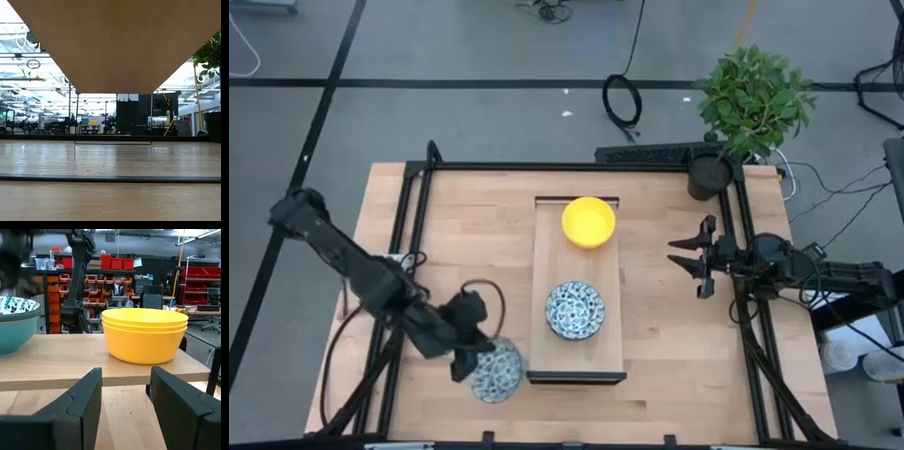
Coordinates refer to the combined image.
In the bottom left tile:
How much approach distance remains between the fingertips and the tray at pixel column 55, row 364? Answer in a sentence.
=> For the fingertips to be even with the tray at pixel column 55, row 364, the arm must advance 0.135 metres.
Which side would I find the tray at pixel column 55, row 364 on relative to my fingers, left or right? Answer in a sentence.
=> In this image, the tray at pixel column 55, row 364 sits on the gripper's left.
